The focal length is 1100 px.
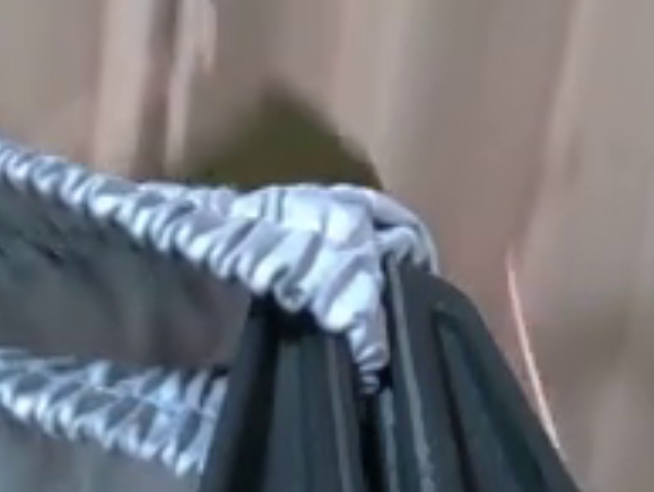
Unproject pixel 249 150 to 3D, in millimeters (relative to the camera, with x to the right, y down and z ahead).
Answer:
(-48, -58, 693)

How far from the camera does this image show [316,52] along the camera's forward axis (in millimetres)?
663

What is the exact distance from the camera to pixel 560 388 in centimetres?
65.8

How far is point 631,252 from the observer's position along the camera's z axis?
0.624 m

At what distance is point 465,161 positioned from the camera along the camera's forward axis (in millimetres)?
647

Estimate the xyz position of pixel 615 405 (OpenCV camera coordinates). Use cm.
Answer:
(16.9, 9.4, 64.8)

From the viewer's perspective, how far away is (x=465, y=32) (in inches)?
24.81

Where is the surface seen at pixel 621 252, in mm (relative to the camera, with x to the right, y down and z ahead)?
(165, 5, 627)

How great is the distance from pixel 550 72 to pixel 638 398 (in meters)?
0.193

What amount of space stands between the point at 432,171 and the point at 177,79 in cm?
17.4

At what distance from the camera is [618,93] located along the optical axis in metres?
0.609

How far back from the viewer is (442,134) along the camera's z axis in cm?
64.8

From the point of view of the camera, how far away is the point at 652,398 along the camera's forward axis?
0.638 m

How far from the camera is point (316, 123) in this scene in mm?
670
